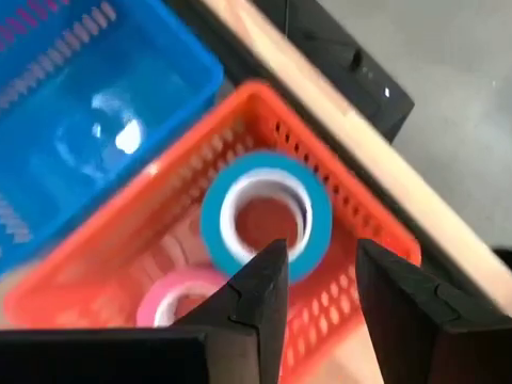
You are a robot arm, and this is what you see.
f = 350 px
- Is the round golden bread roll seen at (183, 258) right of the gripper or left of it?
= not in this picture
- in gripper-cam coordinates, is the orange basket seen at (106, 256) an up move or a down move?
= down
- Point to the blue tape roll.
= (264, 217)
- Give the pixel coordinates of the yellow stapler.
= not in view
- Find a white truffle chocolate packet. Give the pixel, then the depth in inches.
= not in view
